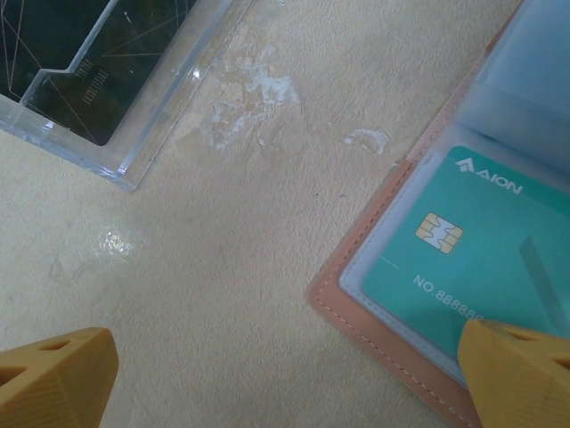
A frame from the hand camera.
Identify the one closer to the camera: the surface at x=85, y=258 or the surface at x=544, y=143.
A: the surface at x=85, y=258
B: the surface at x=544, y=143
B
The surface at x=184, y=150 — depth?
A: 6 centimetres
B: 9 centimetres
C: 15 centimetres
C
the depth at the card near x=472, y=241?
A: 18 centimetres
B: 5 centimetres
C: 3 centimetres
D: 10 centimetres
D
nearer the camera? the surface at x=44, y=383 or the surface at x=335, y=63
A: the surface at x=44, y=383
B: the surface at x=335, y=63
A
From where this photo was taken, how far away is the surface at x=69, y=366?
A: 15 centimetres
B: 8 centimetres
B
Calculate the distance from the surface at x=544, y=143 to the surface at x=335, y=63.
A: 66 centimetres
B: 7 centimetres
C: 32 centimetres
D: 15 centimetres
B
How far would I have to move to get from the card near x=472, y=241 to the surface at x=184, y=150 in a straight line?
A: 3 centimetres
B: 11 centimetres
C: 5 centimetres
B
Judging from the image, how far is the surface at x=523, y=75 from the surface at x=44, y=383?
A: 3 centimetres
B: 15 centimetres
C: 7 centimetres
B
